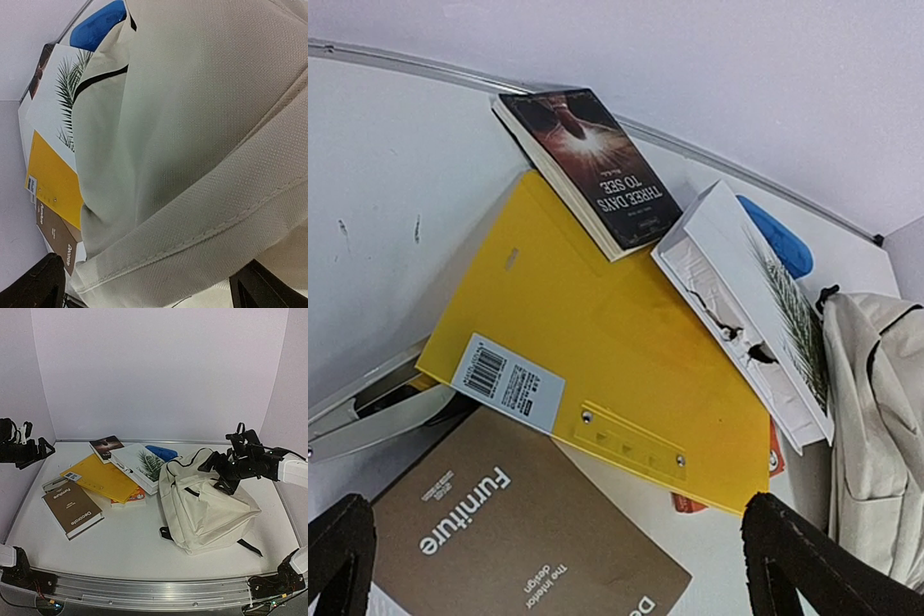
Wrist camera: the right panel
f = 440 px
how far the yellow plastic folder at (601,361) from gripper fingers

229 millimeters away.

